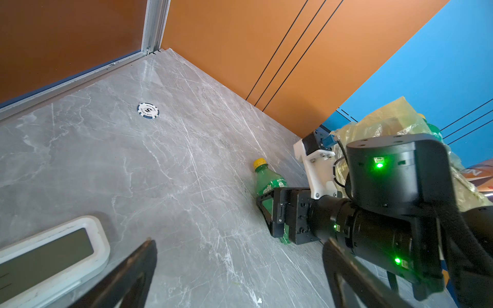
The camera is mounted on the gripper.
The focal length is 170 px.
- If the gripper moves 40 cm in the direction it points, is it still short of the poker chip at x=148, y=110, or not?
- no
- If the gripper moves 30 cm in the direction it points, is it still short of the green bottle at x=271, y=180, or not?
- no
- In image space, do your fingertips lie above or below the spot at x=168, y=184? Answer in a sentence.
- The fingertips appear below the spot at x=168, y=184 in the photo.
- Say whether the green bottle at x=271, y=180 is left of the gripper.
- no
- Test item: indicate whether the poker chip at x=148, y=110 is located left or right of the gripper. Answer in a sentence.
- To line up with the poker chip at x=148, y=110, the gripper must shift left.
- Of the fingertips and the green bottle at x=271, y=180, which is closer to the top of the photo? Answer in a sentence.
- The green bottle at x=271, y=180 is nearer the top of the photo than the fingertips.
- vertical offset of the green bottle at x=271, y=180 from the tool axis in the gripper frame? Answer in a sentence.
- The up/down offset of the green bottle at x=271, y=180 from the tool axis, in the tool frame, is 11.0 cm down.
